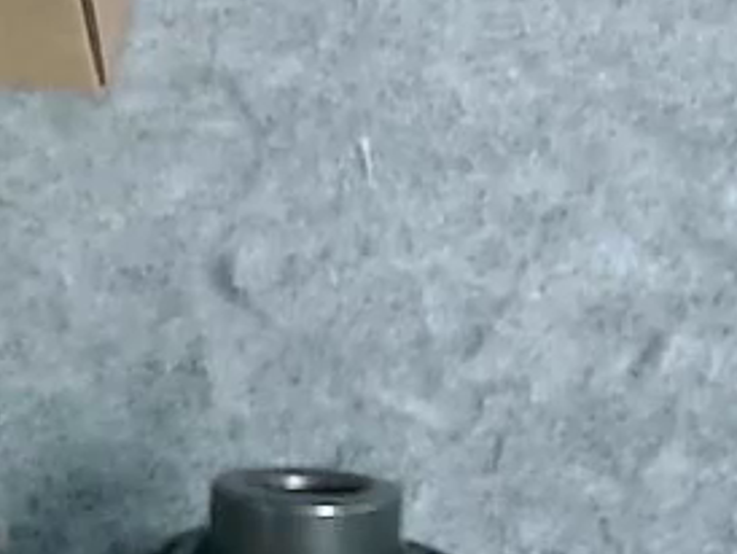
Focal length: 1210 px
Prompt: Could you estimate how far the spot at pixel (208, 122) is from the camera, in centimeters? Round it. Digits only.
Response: 23

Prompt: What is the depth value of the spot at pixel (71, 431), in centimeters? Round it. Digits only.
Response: 19

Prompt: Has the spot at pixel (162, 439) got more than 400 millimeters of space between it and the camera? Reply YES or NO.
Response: NO

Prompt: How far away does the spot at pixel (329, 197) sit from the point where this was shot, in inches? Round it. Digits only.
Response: 9

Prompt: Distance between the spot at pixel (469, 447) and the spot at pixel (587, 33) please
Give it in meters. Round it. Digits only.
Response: 0.10

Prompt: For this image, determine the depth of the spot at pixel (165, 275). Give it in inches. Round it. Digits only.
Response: 8

